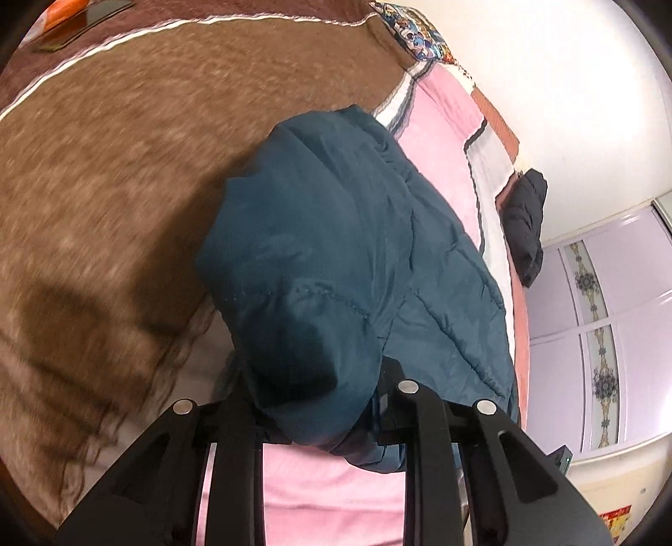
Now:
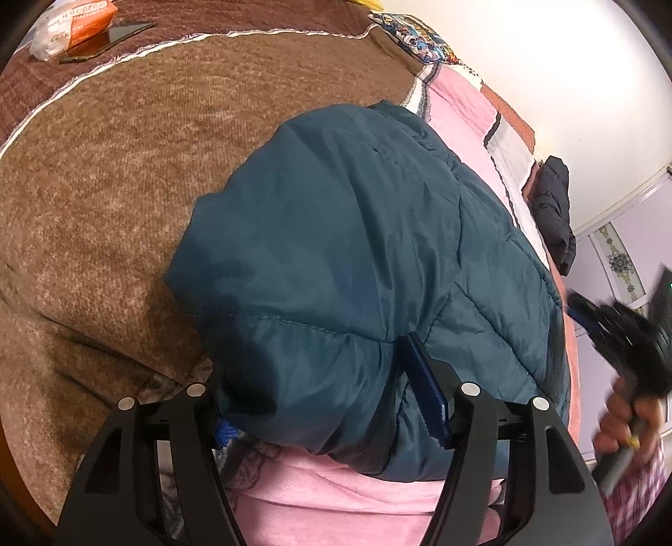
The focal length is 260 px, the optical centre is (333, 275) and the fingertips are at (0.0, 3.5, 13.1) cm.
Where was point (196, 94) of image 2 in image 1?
[152, 104]
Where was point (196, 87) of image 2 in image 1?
[153, 95]
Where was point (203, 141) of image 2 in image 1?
[151, 166]
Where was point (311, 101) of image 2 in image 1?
[276, 108]
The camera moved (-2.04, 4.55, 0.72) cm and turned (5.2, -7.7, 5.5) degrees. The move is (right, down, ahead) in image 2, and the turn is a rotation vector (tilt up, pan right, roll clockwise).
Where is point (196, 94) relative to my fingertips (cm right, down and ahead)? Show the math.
In image 1: (152, 104)
Lens distortion: too large to triangulate
Estimated depth: about 16.2 cm
Right of the camera: about -12.0 cm
Down from the camera: about -15.8 cm
From the fingertips = (right, down, depth) - fingertips = (-12.0, -15.8, 16.2) - (0.0, 3.5, 13.1) = (-12.0, -19.3, 3.1) cm
Would the fingertips close on that exact spot? no
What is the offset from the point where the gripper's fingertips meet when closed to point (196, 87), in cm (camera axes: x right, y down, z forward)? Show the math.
In image 1: (153, 95)
Lens distortion: too large to triangulate
Estimated depth: about 16.4 cm
Right of the camera: about -12.4 cm
Down from the camera: about -17.0 cm
From the fingertips = (right, down, depth) - fingertips = (-12.4, -17.0, 16.4) - (0.0, 3.5, 13.1) = (-12.4, -20.5, 3.3) cm
Would the fingertips close on that exact spot? no
